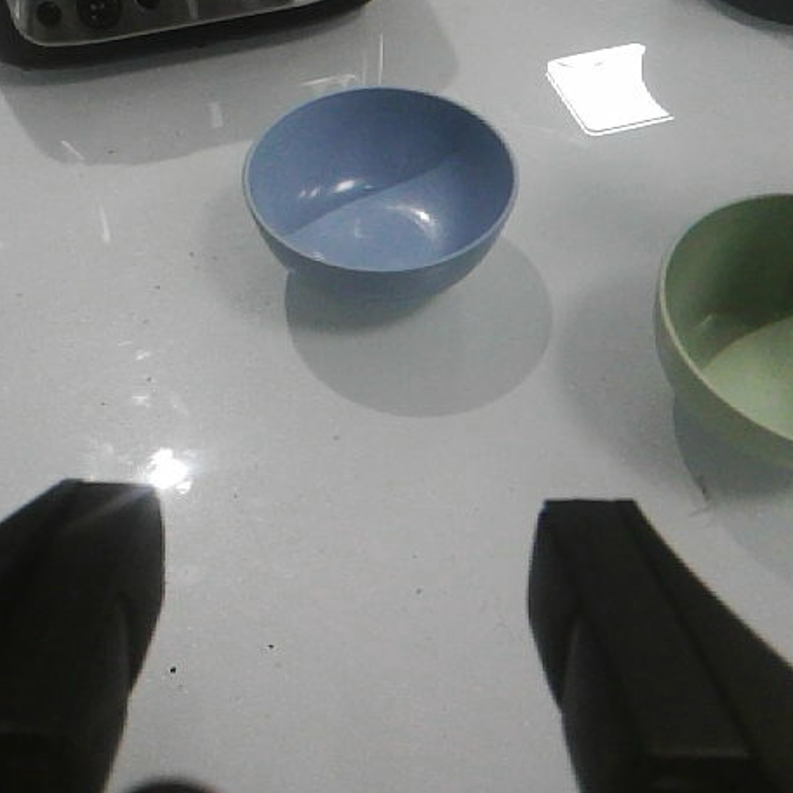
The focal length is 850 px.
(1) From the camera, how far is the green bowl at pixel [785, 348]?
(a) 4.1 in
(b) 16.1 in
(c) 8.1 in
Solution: b
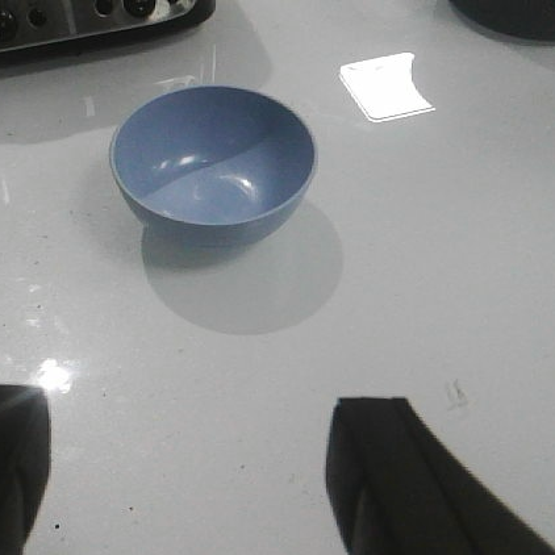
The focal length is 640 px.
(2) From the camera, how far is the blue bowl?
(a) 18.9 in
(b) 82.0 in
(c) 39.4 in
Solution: a
